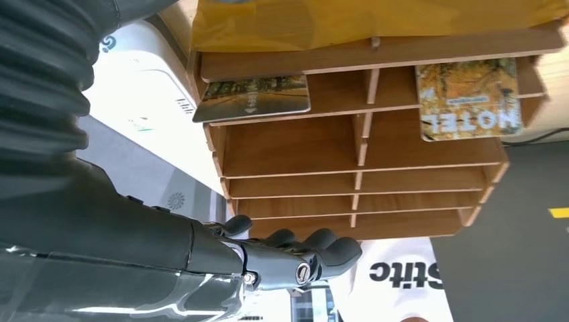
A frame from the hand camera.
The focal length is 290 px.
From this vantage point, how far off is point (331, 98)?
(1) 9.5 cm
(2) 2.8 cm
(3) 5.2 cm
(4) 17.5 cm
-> (4) 17.5 cm
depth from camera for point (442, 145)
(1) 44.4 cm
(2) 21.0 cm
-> (2) 21.0 cm
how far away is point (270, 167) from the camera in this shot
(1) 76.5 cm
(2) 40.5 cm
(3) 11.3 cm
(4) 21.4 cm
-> (4) 21.4 cm
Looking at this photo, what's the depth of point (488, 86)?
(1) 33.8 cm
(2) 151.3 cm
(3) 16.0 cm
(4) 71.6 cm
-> (3) 16.0 cm
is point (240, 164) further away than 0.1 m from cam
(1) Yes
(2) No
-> (1) Yes
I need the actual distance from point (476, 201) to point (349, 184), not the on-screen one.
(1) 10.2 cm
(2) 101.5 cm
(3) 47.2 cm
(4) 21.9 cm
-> (1) 10.2 cm
